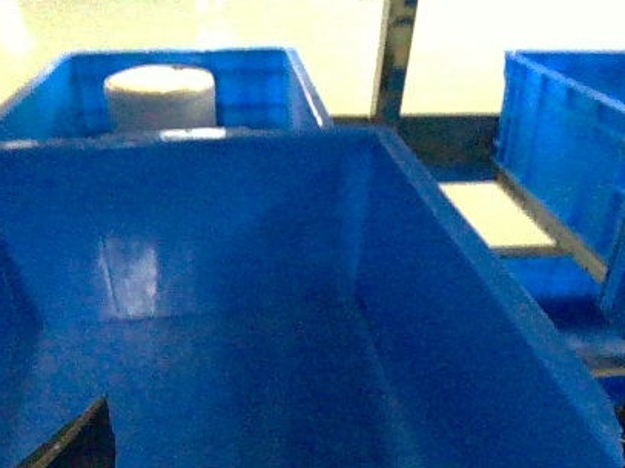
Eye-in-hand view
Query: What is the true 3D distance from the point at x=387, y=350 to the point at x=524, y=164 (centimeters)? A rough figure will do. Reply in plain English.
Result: Taking depth into account, the point at x=387, y=350 and the point at x=524, y=164 are 50 centimetres apart.
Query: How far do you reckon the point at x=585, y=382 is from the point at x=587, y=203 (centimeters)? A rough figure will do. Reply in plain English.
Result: A string stretched from the point at x=585, y=382 to the point at x=587, y=203 would measure 52 centimetres.
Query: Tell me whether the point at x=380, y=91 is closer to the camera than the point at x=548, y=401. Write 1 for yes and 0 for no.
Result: 0
